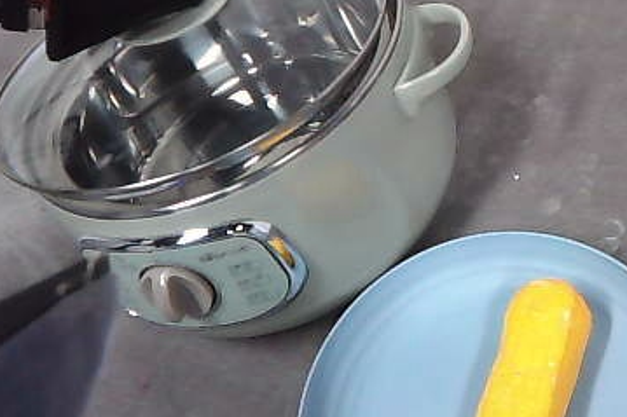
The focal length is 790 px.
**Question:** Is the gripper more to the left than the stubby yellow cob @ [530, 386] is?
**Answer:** Yes.

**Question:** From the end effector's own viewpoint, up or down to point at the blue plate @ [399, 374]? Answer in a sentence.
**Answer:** Aiming the end effector at the blue plate @ [399, 374] requires, in the camera image, a move down.

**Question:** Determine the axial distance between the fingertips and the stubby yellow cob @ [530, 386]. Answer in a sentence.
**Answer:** Along the gripper's pointing direction, the stubby yellow cob @ [530, 386] lies ahead of the fingertips by 179 mm.

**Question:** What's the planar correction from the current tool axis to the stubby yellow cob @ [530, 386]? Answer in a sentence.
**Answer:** The in-plane displacement from the gripper axis to the stubby yellow cob @ [530, 386] amounts to 63 mm to the right and 172 mm down.

